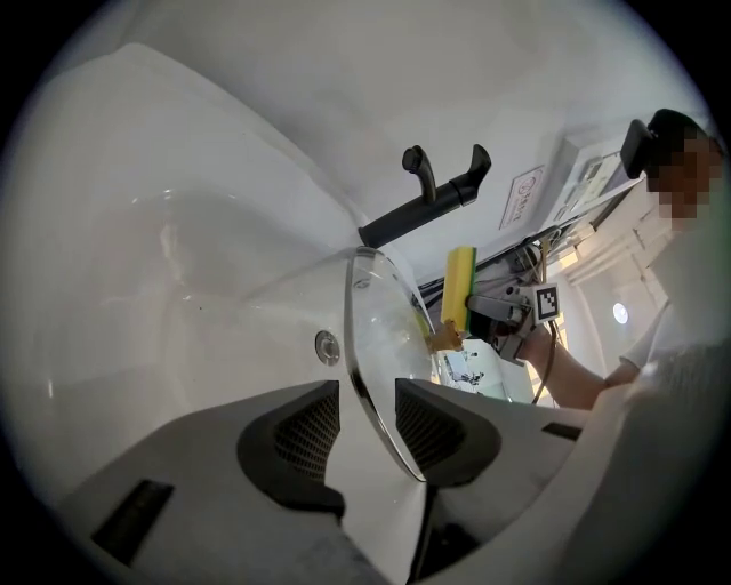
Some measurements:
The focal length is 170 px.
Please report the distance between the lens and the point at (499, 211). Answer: around 0.42 m
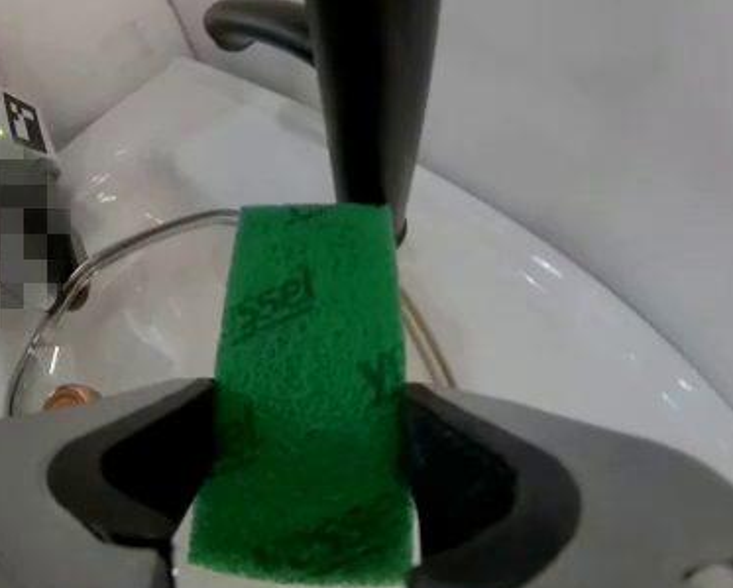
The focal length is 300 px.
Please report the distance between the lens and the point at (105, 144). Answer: around 0.22 m
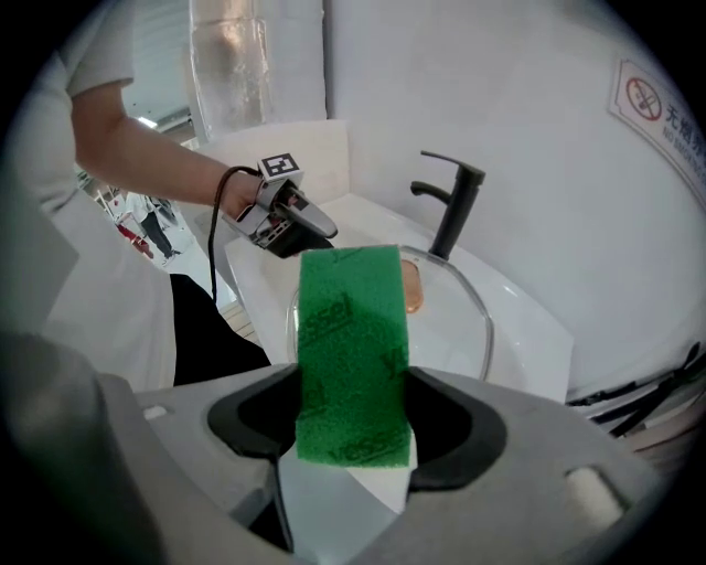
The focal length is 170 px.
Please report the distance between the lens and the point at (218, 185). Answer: around 0.19 m
